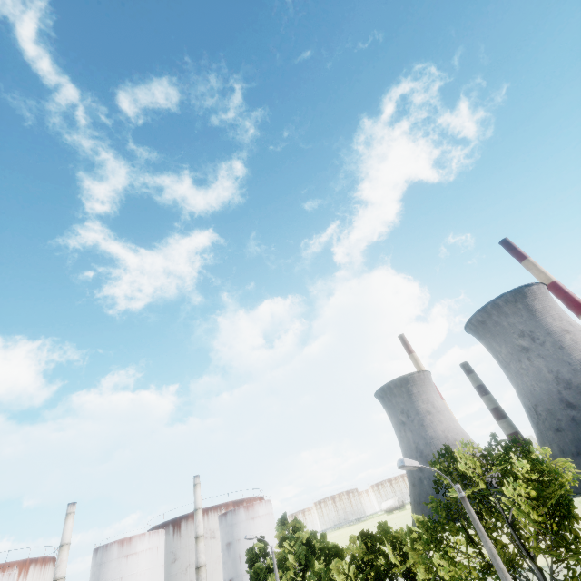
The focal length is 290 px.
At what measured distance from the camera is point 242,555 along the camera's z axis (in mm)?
61750

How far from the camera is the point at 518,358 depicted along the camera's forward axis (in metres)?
76.3

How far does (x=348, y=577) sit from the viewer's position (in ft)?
80.5

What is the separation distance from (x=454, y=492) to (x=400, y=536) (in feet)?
42.4

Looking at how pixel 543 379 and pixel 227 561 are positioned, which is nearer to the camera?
pixel 227 561

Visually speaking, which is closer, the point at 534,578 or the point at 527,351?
the point at 534,578

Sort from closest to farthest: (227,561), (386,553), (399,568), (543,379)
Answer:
(399,568)
(386,553)
(227,561)
(543,379)

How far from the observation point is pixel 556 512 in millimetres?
12594

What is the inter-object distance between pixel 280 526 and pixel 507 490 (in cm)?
2839

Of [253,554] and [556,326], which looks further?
[556,326]

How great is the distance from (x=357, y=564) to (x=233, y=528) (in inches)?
2085

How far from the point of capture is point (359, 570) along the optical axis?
22.2 metres

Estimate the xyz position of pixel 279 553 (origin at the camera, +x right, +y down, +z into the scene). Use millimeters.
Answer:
(-1201, 27819, 30750)

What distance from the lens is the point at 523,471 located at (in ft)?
48.8

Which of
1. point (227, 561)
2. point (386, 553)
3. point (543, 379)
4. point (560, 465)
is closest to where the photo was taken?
point (560, 465)

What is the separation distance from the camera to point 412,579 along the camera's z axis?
22.2 meters

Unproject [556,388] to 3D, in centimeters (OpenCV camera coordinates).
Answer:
(6208, 2295, 6769)

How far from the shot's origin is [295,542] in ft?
98.9

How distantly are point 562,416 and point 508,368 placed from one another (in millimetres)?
15766

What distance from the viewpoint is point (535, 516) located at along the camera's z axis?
39.9 feet

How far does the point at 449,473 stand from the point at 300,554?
71.8 feet

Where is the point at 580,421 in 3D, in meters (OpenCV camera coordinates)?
(62.18, 28.12, 62.28)

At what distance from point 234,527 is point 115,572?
22.8 m
